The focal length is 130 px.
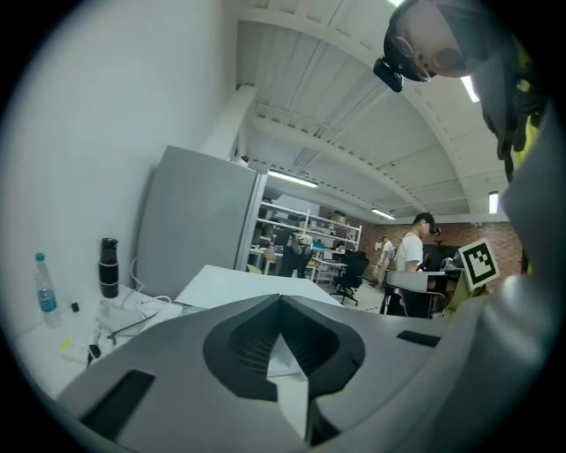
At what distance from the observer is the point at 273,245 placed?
9.338ft

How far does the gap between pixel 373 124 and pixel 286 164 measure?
85.92 inches

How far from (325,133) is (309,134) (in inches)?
10.83

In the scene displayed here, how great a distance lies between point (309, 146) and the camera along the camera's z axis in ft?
6.855

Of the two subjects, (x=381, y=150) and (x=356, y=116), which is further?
(x=381, y=150)

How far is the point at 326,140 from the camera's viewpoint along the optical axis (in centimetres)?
203.5

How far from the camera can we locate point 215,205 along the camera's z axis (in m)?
0.578

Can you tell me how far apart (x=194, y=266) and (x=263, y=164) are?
11.336 feet

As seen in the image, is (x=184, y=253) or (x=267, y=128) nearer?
(x=184, y=253)

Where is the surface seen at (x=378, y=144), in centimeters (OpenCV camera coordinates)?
(157.1, -134.0, 170.0)

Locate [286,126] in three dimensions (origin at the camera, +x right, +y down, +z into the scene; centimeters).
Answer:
(7.1, -166.6, 190.6)

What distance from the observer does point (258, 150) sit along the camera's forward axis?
9.323 feet

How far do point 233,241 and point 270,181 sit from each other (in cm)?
346.0

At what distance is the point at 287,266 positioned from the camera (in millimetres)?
2084

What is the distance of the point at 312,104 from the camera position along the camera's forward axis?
1392mm

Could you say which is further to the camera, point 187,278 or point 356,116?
point 356,116

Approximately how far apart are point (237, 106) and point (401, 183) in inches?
140.85

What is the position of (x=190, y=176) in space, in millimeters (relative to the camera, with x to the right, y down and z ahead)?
(-423, -231, 523)

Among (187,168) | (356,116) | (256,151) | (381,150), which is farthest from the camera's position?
(256,151)

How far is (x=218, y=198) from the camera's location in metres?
0.583

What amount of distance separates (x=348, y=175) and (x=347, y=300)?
295.6 cm

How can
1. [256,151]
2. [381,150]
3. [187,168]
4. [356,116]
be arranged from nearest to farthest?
[187,168]
[356,116]
[381,150]
[256,151]

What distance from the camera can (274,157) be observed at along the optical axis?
9.772 feet
